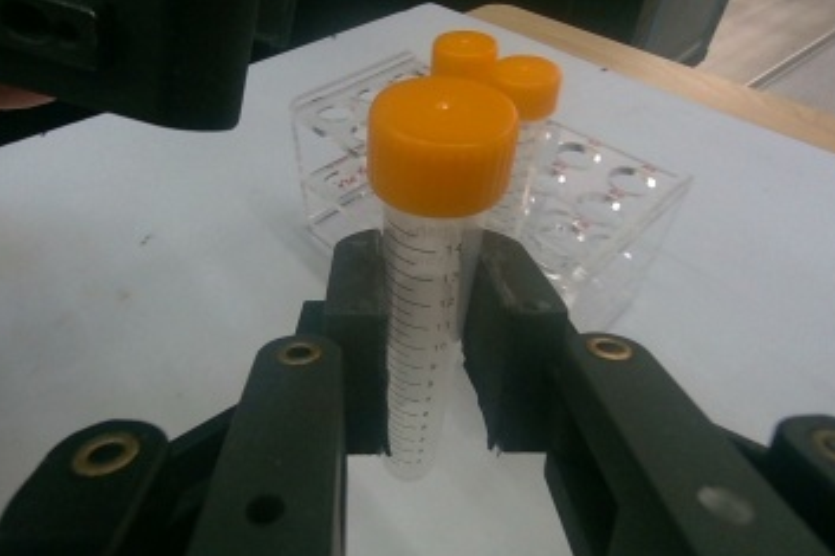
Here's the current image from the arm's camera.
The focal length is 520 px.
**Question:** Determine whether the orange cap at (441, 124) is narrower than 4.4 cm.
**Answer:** Yes

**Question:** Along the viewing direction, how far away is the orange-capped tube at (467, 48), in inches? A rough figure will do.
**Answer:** 6 in

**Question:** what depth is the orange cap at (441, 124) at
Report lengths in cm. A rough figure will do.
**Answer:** 6 cm

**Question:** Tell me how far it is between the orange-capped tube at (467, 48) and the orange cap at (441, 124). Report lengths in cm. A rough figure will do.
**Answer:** 11 cm

